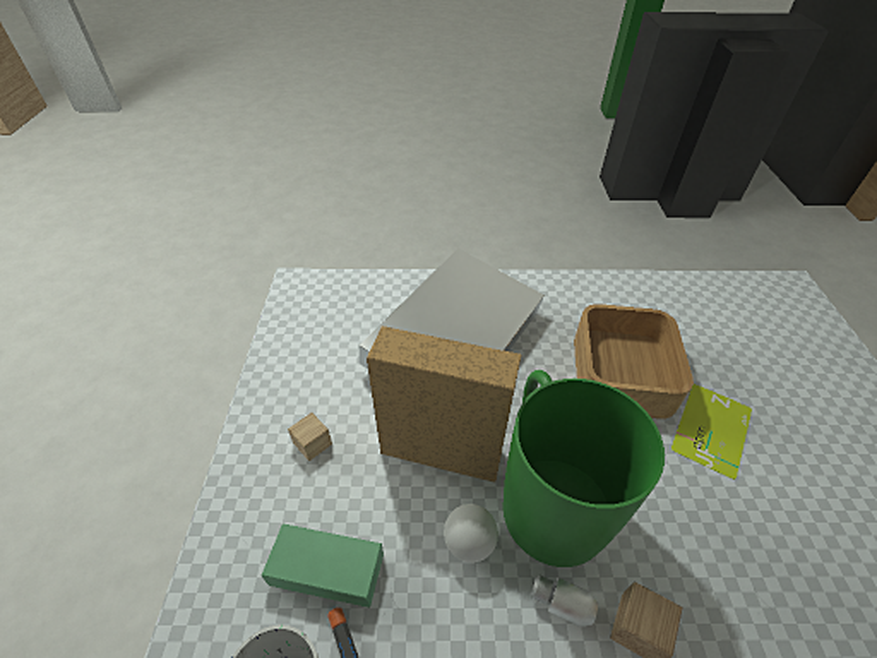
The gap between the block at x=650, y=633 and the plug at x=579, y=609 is 1.4 centimetres.
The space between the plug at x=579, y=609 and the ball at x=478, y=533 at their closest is 3.4 centimetres.
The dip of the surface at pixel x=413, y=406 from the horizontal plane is 90 degrees.
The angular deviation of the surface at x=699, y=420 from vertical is 90 degrees.
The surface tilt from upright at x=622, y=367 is 90 degrees.
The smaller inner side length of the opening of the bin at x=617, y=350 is 8.3 centimetres.
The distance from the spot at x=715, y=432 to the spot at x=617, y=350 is 11.5 centimetres.
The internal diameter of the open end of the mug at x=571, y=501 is 8.9 centimetres.
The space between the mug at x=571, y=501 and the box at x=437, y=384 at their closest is 0.5 centimetres.
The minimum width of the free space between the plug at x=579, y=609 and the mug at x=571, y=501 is 1.0 centimetres.
